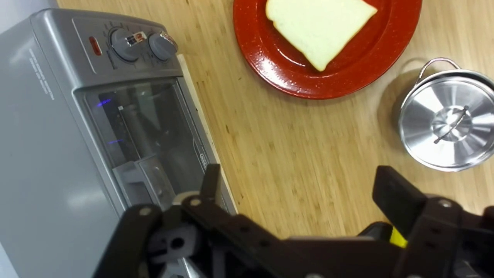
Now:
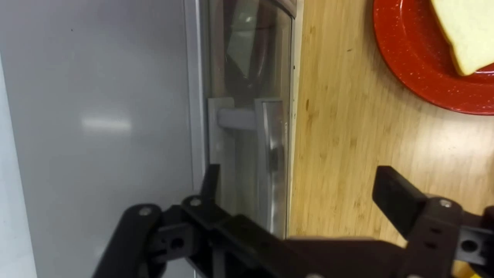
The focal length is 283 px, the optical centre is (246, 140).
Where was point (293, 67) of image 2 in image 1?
[194, 110]
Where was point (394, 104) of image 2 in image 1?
[287, 107]
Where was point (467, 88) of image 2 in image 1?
[327, 80]
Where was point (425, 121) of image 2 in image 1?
[314, 111]
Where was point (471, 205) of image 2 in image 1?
[372, 161]
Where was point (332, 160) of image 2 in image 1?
[262, 164]
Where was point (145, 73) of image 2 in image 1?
[68, 167]
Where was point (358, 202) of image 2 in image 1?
[294, 190]
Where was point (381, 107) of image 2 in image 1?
[279, 112]
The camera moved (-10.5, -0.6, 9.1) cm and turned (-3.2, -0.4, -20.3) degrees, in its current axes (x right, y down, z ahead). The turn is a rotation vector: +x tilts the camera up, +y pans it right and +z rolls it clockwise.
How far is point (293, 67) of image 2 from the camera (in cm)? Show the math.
In image 1: (194, 110)
Lens distortion: small
Corrected for the turn = (194, 110) rotated by (3.2, 0.4, 20.3) degrees = (212, 78)
Disparity in x = 212 - 293 = -81 px
Pixels from centre = 212 - 246 = -34 px
Depth = (focal length * move right - pixels from centre * move ahead) / disparity = (283 * (-10.5) - (-34) * 9.1) / (-81) = (-2971.5 - (-309.4)) / (-81) = -2662.1 / (-81) = 32.9 cm
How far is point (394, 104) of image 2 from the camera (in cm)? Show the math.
In image 1: (287, 107)
Lens distortion: small
Corrected for the turn = (287, 107) rotated by (3.2, 0.4, 20.3) degrees = (301, 108)
Disparity in x = 301 - 394 = -93 px
Pixels from centre = 301 - 246 = 55 px
Depth = (focal length * move right - pixels from centre * move ahead) / disparity = (283 * (-10.5) - 55 * 9.1) / (-93) = (-2971.5 - 500.5) / (-93) = -3472 / (-93) = 37.3 cm
